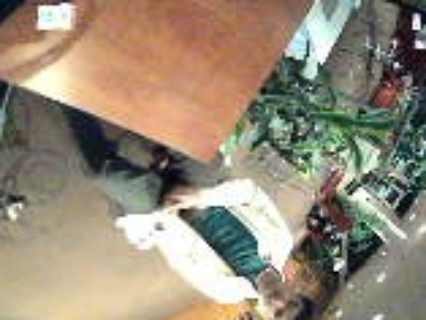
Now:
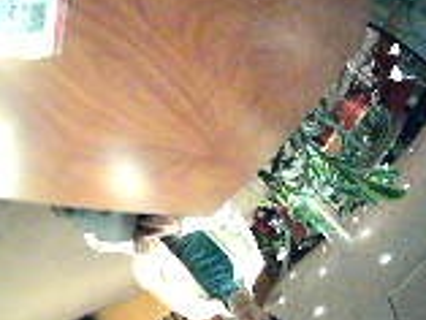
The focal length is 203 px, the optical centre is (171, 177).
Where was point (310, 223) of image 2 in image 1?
[364, 224]
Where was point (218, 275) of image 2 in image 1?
[243, 251]
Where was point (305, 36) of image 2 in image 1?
out of view
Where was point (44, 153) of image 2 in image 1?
[62, 71]
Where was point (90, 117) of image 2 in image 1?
[81, 55]
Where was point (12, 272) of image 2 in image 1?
[59, 271]
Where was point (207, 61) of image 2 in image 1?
[135, 24]
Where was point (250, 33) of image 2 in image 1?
[158, 5]
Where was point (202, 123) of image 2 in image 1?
[147, 59]
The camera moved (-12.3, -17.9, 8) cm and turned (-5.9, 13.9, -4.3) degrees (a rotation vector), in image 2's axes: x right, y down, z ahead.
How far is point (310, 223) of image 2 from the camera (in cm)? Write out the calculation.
Match in image 1: (364, 224)
Lens distortion: too large to triangulate
Depth ~ 457.2 cm
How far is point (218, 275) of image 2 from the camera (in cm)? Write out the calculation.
Match in image 1: (243, 251)
Lens distortion: too large to triangulate
Depth ~ 80.2 cm
